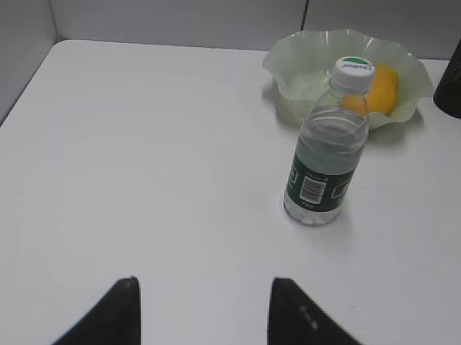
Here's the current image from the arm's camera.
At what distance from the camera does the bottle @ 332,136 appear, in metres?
0.375 m.

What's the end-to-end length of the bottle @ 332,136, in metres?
0.170 m.

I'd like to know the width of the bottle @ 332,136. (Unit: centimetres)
5.6 cm.

